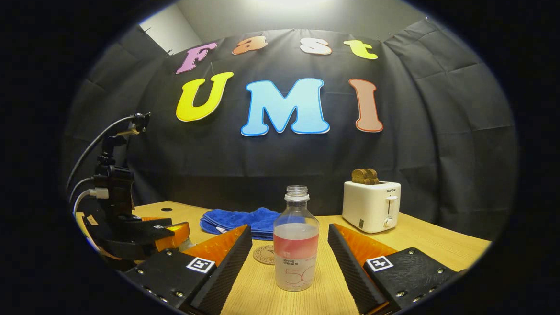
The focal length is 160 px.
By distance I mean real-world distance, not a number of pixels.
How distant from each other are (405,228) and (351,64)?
2.876ft

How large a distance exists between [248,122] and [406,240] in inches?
28.28

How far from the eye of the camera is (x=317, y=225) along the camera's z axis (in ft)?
0.542

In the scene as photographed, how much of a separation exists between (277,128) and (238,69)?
18.38 inches

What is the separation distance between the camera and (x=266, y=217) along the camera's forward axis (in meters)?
0.457

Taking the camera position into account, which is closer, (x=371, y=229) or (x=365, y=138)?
(x=371, y=229)

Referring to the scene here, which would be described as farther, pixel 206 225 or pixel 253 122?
pixel 253 122

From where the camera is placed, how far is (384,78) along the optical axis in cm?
57.5

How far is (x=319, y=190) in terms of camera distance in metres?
0.573

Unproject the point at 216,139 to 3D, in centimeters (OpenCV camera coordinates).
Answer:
(-28.0, -9.0, 62.8)

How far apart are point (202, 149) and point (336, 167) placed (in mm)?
577

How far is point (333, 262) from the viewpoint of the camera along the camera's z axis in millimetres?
228

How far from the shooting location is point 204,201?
62.1 cm

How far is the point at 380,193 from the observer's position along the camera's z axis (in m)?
0.334

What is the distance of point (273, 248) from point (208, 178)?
45.7 cm

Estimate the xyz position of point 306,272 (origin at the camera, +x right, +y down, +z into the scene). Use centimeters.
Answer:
(3.2, 17.4, 14.6)

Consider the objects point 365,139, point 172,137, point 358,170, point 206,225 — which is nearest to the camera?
point 206,225

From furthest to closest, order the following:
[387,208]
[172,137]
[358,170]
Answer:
[172,137] > [358,170] > [387,208]

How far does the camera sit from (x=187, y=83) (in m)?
0.684

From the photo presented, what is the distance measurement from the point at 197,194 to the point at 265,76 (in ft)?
2.302

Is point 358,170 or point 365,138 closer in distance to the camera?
point 358,170

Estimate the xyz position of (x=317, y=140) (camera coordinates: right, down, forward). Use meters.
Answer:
(0.143, -0.073, 0.582)

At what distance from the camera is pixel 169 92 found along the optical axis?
692 millimetres
